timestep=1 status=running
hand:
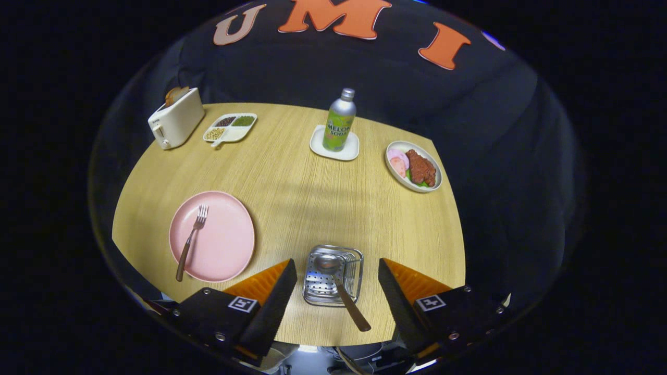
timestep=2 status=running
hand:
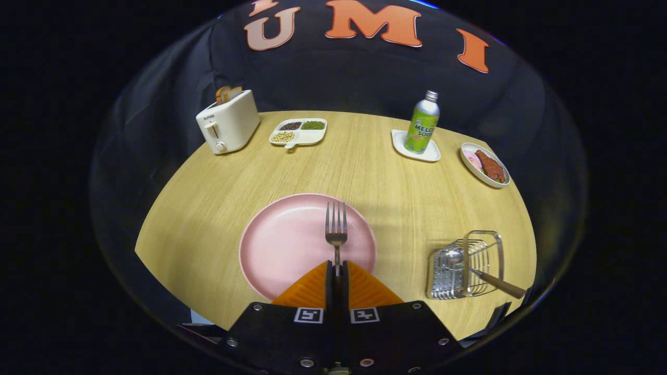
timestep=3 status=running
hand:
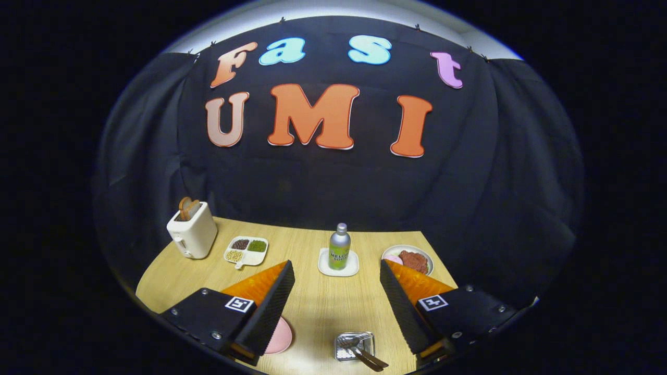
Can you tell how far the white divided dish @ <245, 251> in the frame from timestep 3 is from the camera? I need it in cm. 51.1 cm from the camera.
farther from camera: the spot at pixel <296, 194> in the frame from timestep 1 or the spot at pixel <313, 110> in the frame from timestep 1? The spot at pixel <313, 110> in the frame from timestep 1 is further away.
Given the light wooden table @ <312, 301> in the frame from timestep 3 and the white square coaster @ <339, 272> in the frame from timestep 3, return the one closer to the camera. The light wooden table is closer.
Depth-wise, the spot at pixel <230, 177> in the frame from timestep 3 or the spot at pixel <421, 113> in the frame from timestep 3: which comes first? Pretty sure it's the spot at pixel <421, 113> in the frame from timestep 3.
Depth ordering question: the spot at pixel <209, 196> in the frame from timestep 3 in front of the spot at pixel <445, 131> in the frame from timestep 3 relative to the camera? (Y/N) N
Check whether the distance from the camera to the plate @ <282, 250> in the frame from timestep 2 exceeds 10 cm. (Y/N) Y
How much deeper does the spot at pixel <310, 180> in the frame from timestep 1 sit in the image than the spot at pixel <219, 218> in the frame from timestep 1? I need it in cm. Around 9.9 cm deeper.
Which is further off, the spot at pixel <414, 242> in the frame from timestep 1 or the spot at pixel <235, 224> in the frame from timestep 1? The more distant is the spot at pixel <414, 242> in the frame from timestep 1.
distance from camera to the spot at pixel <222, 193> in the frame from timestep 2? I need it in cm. Roughly 32.0 cm.
